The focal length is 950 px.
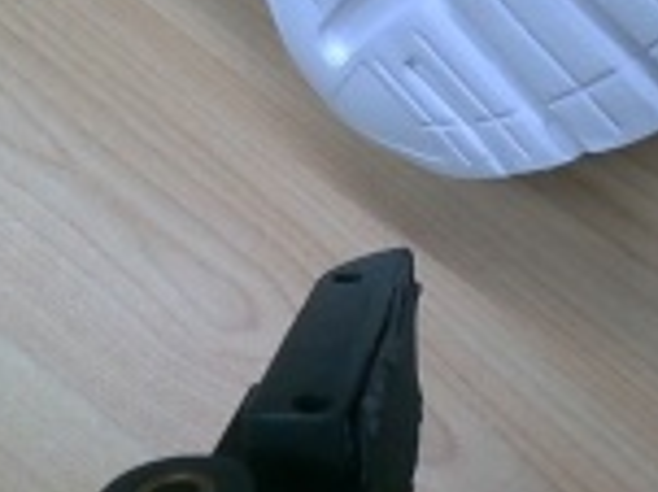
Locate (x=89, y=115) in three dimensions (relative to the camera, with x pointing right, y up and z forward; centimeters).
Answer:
(-5.0, 2.8, 21.9)

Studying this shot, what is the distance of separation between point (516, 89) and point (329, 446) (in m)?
0.091

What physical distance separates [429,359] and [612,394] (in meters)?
0.038

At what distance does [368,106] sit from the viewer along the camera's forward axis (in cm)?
17.2

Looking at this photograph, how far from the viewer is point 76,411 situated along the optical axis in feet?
0.702

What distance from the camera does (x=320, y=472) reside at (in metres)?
0.074

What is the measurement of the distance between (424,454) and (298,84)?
0.083m

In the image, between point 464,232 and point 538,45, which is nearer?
point 538,45

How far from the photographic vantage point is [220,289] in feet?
0.683

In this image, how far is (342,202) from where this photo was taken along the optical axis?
203mm

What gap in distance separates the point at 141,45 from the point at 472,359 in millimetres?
99

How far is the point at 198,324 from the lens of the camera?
0.209m

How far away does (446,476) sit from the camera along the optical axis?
0.633 ft

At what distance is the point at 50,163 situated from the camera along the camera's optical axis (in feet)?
0.722

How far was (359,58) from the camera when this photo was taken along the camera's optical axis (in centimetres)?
16.8

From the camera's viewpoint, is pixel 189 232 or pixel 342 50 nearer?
pixel 342 50

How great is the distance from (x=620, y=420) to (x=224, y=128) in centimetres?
10.4

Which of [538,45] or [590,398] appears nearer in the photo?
[538,45]

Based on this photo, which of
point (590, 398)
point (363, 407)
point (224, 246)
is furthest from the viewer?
point (224, 246)

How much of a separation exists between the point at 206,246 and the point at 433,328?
5.1 cm

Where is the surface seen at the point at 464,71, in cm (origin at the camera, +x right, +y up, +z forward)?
(2.2, 2.9, 15.4)

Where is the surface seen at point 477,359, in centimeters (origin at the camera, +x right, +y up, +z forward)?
(3.1, -2.3, 19.3)

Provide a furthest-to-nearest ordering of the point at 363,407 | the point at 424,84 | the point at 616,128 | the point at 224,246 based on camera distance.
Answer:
the point at 224,246, the point at 424,84, the point at 616,128, the point at 363,407
